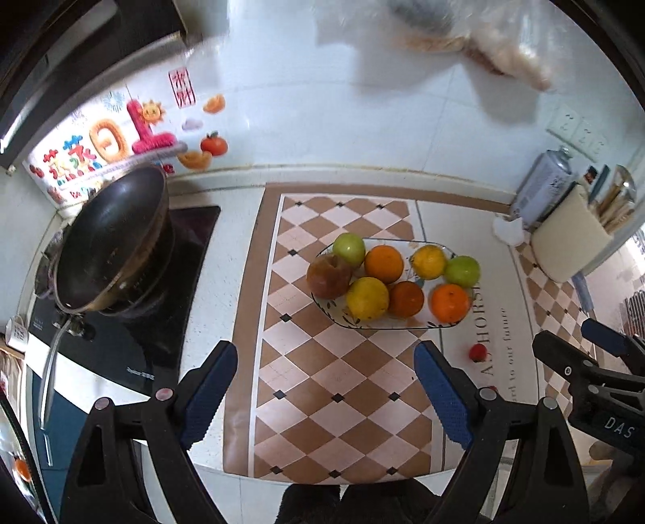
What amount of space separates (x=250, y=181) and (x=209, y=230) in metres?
0.14

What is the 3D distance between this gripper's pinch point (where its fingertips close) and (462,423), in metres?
0.08

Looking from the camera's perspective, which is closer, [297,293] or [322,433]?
[322,433]

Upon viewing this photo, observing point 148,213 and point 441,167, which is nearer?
point 148,213

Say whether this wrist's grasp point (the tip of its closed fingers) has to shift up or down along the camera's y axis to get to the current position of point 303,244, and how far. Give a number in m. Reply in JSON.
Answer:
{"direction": "up", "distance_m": 0.086}

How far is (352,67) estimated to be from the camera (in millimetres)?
289

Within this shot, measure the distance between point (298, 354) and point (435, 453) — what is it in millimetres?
268

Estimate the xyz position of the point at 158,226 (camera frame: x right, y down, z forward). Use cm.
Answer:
(-24.4, -7.0, 30.0)

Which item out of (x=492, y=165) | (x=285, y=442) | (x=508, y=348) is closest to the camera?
(x=285, y=442)

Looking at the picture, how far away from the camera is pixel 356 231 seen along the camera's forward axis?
45.7cm

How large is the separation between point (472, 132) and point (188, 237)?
24.20 inches

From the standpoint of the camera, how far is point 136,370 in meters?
0.32

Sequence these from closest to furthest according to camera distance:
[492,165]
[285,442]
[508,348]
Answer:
[285,442]
[508,348]
[492,165]

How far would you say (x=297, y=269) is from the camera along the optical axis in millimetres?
419

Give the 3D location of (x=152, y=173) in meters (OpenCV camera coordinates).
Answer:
(-0.317, -0.184, 0.347)

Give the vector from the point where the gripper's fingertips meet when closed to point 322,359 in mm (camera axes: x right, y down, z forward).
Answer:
(-2, 92, 218)

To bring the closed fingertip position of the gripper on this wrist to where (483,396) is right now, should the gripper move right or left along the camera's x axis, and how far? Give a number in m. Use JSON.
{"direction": "right", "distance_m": 0.057}

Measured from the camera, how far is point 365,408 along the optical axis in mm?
313

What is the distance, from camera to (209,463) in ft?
0.86

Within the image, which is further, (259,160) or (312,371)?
(259,160)

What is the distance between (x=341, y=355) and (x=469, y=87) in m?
0.51

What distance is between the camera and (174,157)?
0.44 meters

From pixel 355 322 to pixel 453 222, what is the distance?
0.32m

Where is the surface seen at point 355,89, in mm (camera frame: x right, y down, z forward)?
(53, -308, 328)

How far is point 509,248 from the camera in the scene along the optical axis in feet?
1.46

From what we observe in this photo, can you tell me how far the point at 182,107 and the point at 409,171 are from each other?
1.595 ft

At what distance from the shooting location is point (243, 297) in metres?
0.39
